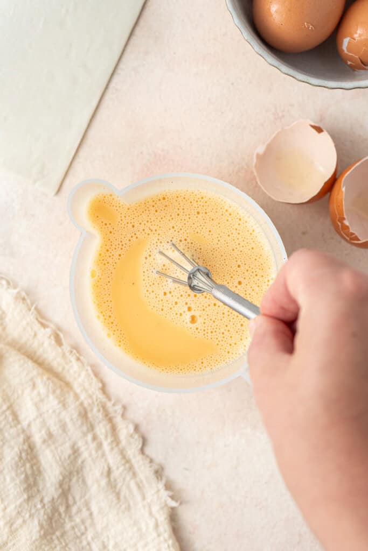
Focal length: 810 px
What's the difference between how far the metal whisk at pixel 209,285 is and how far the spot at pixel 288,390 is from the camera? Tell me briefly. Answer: 5 inches.
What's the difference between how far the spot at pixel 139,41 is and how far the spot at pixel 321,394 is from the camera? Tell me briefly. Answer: 7 inches.
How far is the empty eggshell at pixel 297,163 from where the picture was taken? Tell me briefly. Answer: Approximately 17 inches.
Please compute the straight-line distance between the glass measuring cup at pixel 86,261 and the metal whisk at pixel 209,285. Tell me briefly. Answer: I'd say 3 inches.
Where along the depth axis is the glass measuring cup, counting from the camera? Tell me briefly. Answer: It's roughly 17 inches from the lens.
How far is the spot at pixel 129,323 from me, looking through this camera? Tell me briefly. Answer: That's 17 inches.
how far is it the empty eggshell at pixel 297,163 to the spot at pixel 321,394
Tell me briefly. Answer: That's roughly 7 inches.
